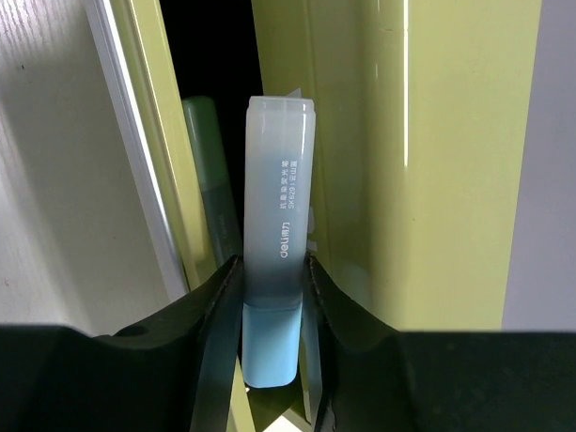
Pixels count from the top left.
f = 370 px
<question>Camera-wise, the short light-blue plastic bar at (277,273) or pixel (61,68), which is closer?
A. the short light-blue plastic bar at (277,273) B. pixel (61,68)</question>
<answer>A</answer>
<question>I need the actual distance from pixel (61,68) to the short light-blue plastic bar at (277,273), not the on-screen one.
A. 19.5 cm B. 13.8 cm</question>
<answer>A</answer>
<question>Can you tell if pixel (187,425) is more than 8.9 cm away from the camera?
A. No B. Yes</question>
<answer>A</answer>
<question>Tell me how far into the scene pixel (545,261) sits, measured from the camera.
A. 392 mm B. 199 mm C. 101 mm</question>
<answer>A</answer>
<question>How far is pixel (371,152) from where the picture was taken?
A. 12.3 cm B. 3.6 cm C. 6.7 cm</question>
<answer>A</answer>
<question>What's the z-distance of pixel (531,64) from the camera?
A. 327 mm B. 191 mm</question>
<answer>B</answer>
